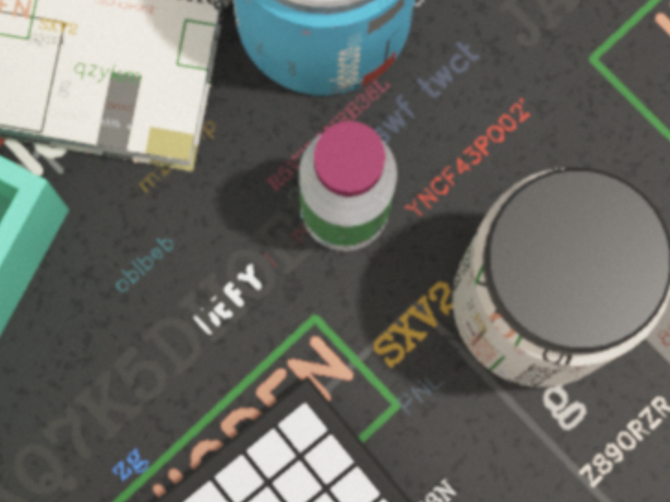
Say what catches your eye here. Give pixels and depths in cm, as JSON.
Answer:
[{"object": "bottle", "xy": [346, 185], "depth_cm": 77.0}]

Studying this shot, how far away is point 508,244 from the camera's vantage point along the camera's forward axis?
2.455ft

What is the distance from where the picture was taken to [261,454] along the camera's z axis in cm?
85.6

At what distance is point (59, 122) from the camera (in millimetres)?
870

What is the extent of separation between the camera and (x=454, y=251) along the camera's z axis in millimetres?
889

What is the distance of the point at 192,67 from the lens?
2.869 ft

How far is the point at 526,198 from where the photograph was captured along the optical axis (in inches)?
29.58

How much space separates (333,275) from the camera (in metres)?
0.89
